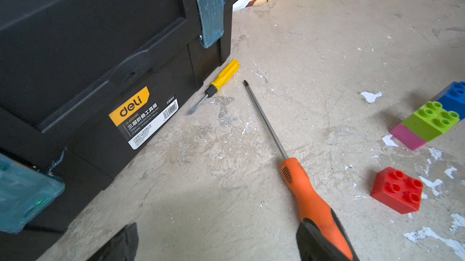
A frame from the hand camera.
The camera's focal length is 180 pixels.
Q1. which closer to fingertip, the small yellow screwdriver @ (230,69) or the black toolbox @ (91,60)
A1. The black toolbox

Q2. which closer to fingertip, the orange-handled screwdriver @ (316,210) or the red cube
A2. The orange-handled screwdriver

